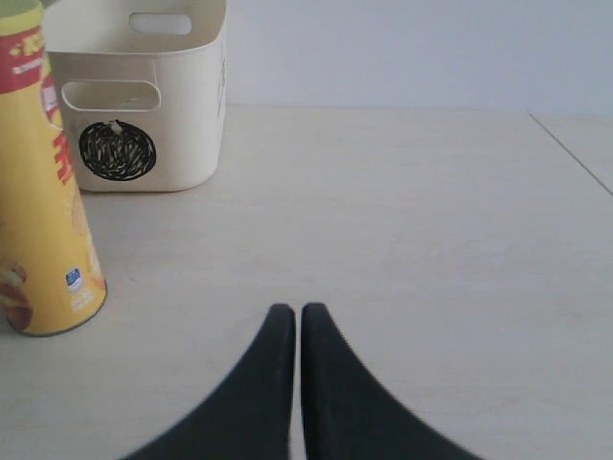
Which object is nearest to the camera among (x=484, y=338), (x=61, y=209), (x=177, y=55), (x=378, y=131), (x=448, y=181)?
(x=61, y=209)

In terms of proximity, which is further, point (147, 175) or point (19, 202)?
point (147, 175)

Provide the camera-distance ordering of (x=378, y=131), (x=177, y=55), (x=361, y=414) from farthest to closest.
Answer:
(x=378, y=131) → (x=177, y=55) → (x=361, y=414)

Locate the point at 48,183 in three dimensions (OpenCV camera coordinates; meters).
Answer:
(-0.148, -0.015, 0.274)

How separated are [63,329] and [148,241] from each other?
0.109 meters

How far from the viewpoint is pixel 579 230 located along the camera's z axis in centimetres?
45.6

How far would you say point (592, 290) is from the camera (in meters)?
0.389

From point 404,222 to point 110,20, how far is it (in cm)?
43.4

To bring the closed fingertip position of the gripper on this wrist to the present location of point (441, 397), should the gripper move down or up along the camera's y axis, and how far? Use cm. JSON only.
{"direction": "down", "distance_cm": 8.7}

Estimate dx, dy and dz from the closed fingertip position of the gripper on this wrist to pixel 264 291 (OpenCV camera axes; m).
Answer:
(-0.031, 0.033, 0.251)

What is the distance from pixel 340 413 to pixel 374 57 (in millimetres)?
615

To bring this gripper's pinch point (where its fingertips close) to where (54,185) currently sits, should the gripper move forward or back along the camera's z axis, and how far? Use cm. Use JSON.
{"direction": "forward", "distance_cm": 15.9}

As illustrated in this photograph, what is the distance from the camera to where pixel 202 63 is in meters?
0.413

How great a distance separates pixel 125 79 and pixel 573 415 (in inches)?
16.00

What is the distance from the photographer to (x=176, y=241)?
1.368 ft

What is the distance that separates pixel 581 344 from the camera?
343mm

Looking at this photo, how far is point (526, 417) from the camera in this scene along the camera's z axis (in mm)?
294

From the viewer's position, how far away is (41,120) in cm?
25.9

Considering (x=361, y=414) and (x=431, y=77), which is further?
(x=431, y=77)

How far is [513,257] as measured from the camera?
418mm

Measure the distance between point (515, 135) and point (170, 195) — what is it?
44.3 centimetres

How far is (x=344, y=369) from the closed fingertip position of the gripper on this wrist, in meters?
0.037

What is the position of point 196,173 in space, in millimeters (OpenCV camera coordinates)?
(-109, -36, 477)

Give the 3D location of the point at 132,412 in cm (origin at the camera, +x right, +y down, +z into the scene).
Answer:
(-10.3, 12.2, 28.6)

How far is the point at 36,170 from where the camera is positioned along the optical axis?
10.45 inches

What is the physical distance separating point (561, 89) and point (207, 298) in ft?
1.895

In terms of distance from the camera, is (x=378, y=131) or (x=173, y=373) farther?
(x=378, y=131)
